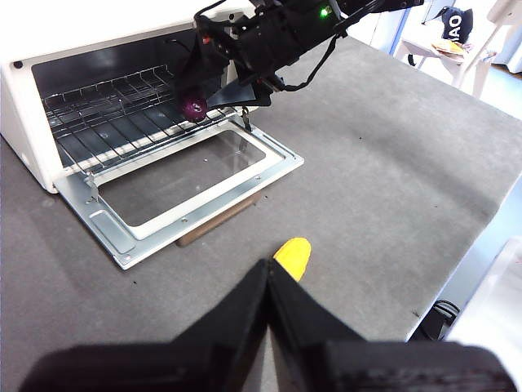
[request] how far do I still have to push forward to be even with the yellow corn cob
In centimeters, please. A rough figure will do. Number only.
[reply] 27
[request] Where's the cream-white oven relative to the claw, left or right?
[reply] left
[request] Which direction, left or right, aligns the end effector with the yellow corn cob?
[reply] right
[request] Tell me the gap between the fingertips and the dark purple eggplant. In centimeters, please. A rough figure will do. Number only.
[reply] 43
